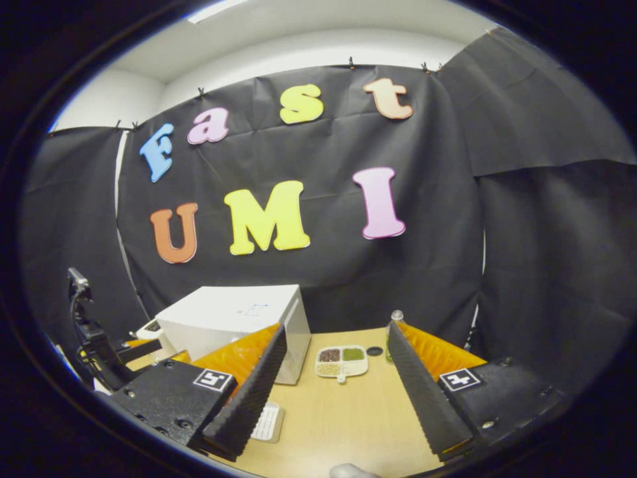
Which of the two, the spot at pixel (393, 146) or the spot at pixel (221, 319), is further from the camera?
the spot at pixel (393, 146)
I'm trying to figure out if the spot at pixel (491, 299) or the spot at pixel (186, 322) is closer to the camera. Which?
the spot at pixel (186, 322)
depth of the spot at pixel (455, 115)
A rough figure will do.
67 centimetres
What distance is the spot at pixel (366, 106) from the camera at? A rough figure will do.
76 centimetres
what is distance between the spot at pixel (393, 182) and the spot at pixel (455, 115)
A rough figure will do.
54 centimetres
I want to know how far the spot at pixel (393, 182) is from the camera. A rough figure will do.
76 centimetres
